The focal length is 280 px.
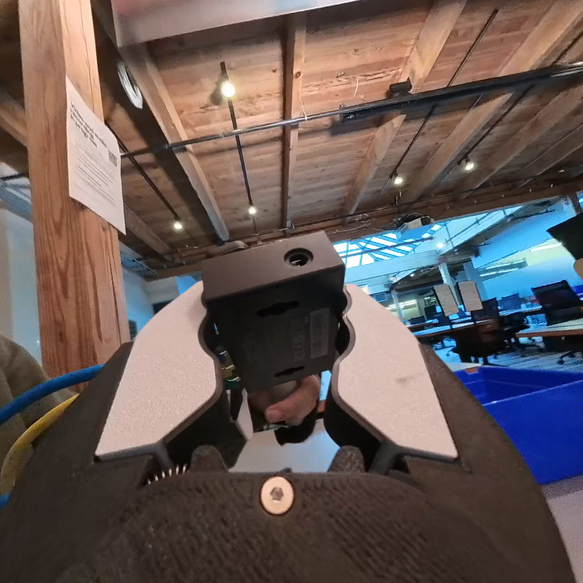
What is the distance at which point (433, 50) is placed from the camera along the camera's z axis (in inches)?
102.20

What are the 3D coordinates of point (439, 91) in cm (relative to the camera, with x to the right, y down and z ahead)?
(144.9, -196.8, 290.8)

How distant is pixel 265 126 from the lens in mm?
2725

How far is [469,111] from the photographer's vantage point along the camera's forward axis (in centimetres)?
390.4

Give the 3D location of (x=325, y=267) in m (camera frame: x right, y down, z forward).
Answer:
(0.012, -0.008, 0.102)

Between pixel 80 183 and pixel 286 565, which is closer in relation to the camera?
pixel 286 565

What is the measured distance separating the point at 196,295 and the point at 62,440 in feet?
0.207

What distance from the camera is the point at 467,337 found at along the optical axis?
3.227m

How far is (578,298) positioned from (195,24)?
4582 mm

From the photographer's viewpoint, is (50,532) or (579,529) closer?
(50,532)

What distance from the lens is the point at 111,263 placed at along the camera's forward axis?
908 mm

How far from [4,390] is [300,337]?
1.154 ft

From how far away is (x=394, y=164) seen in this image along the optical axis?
4735 millimetres

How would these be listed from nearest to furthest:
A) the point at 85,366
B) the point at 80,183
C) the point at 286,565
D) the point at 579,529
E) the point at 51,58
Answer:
1. the point at 286,565
2. the point at 579,529
3. the point at 85,366
4. the point at 80,183
5. the point at 51,58

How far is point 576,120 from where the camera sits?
14.909 ft

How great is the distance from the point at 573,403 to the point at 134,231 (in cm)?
498.0

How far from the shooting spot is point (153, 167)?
3472 millimetres

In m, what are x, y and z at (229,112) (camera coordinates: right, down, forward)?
(-0.664, -1.894, 2.990)

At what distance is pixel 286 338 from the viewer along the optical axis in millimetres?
121

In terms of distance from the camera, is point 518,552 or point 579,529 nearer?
point 518,552

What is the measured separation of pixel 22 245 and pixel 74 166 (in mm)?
3179

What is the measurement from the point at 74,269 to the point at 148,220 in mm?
4256

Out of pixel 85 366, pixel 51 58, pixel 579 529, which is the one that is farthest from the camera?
pixel 51 58
